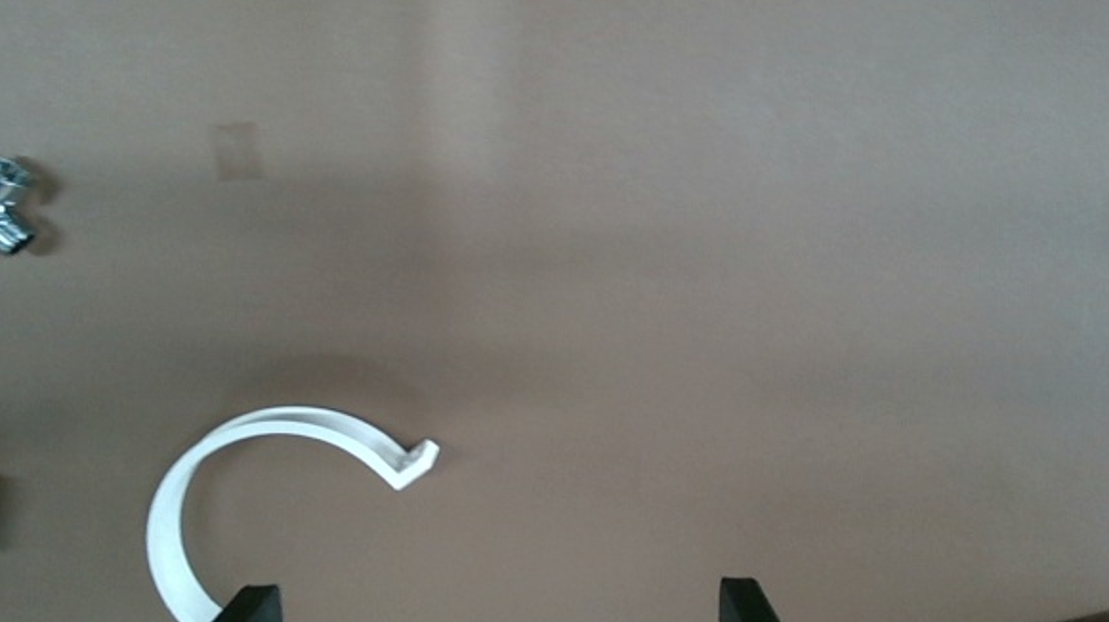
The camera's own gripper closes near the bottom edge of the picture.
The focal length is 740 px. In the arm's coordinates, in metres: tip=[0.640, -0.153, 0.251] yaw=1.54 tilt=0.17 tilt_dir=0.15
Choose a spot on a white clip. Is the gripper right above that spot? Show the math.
White clip: at (168, 519)
Where the gripper would land: (517, 311)
Offset right in the picture ≈ -0.205 m
Offset up in the picture ≈ -0.114 m
Picture right, in the arm's axes = (cos(yaw), sin(yaw)) = (cos(1.54), sin(1.54)) = (0.031, 1.000)
Picture up, in the arm's axes = (-sin(yaw), cos(yaw)) = (-1.000, 0.031)
Move = offset right × picture right + offset up × picture up = -0.205 × (0.031, 1.000) + (-0.114) × (-1.000, 0.031) = (0.108, -0.209) m
Target = tip + move = (0.640, -0.153) + (0.108, -0.209) = (0.748, -0.362) m
Distance to move = √(0.108² + (-0.209)²) = 0.235 m
Lined up (within 0.02 m)? 0.235 ≥ 0.02, so no
